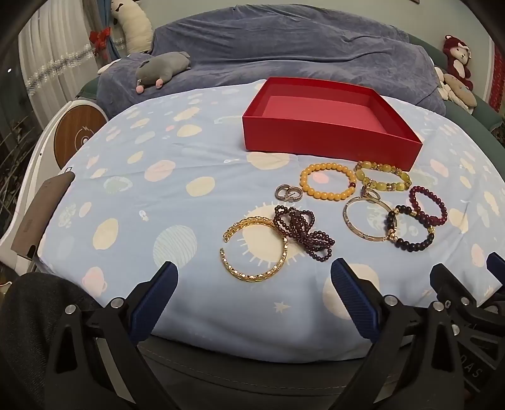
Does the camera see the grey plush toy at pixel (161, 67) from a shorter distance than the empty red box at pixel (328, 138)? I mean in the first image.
No
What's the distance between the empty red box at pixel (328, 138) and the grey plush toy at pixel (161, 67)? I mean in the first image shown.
~1115 mm
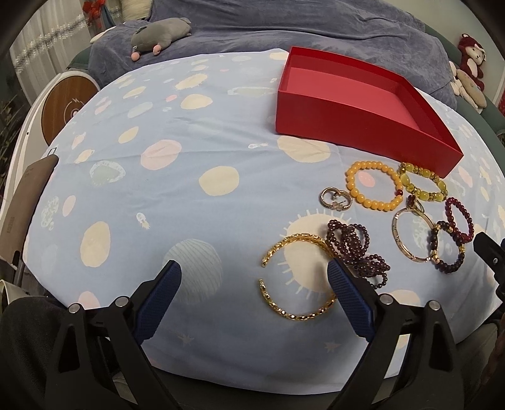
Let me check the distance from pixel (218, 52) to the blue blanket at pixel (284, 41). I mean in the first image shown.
~466 mm
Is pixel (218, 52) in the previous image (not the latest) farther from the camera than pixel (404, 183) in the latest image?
Yes
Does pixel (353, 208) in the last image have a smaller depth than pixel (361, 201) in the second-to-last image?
Yes
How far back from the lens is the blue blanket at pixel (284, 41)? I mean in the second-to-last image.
~934 mm
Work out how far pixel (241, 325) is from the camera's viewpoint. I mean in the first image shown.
~122 mm
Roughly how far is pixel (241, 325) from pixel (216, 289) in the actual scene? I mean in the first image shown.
~35 mm
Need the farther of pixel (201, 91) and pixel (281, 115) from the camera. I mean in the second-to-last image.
Pixel (201, 91)
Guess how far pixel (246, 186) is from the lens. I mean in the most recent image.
~161 mm
